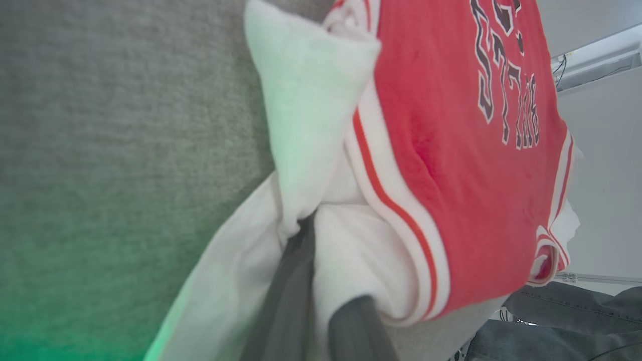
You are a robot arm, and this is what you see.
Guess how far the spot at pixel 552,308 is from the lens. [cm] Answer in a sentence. The depth is 68.2 centimeters.
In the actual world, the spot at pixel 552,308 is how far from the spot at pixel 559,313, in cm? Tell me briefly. Roughly 2.1 centimeters.
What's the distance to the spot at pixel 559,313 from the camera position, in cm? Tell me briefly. Depth: 66.2 centimeters.
